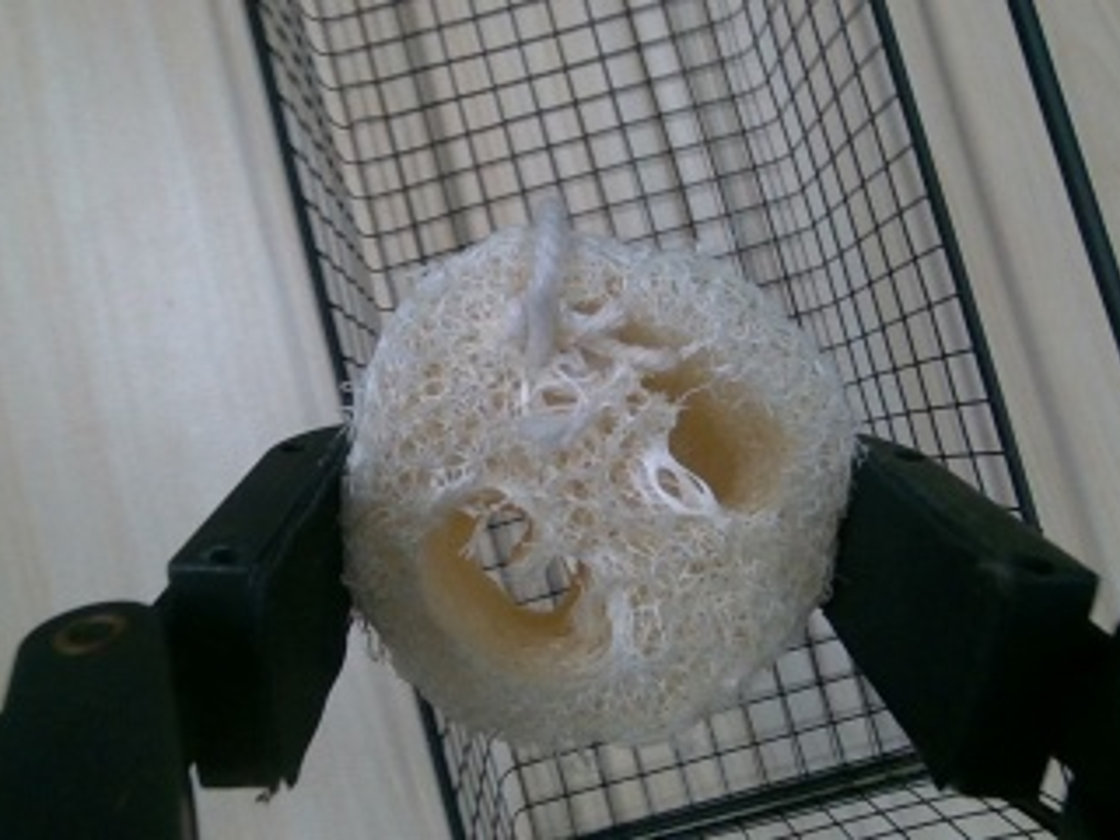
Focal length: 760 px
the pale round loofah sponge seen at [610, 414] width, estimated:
0.06 m.
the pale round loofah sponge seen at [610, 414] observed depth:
0.08 m.
